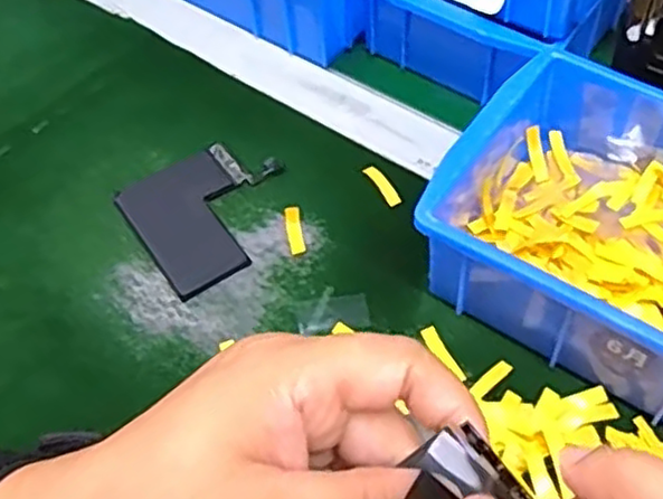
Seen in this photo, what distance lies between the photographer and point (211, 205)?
1.298 feet

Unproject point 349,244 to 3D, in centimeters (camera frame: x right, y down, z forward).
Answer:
(1.0, -0.3, 38.1)

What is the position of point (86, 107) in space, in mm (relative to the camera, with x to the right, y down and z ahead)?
(-143, -84, 446)

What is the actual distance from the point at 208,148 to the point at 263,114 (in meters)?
0.042

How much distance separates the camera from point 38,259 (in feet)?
1.245

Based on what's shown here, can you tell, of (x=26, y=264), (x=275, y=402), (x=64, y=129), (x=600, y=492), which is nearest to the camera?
(x=600, y=492)

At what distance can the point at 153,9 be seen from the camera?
501mm

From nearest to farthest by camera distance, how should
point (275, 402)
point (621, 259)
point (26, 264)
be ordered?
1. point (275, 402)
2. point (621, 259)
3. point (26, 264)

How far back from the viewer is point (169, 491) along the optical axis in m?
0.190

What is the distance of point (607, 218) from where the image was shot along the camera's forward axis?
0.353 metres

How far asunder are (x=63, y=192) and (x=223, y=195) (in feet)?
0.274

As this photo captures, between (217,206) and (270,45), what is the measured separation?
133 mm

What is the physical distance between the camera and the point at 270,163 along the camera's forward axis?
0.407m

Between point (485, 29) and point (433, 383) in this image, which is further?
point (485, 29)

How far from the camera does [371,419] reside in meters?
0.215

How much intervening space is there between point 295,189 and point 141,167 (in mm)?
85

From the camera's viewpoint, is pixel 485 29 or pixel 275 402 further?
pixel 485 29

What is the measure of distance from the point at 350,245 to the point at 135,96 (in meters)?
0.168

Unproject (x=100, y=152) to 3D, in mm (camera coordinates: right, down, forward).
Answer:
(-127, -54, 421)

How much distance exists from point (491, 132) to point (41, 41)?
11.73 inches

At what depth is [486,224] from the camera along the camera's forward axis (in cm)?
35.9

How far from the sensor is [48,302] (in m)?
0.366

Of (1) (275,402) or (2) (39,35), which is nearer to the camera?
(1) (275,402)
